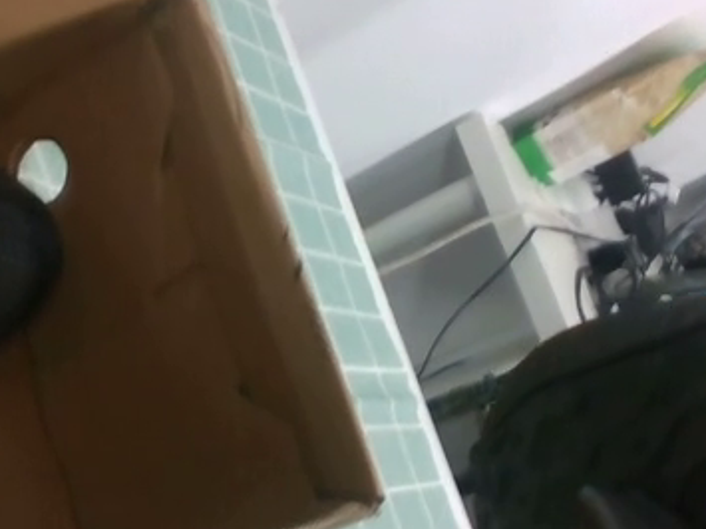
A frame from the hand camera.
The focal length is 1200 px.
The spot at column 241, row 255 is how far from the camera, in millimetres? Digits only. 415
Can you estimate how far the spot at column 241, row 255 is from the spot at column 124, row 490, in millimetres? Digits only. 97
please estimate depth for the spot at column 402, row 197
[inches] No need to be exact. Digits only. 51
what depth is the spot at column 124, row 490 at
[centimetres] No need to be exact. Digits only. 43
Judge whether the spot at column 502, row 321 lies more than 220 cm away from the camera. No.
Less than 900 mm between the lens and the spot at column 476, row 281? No.
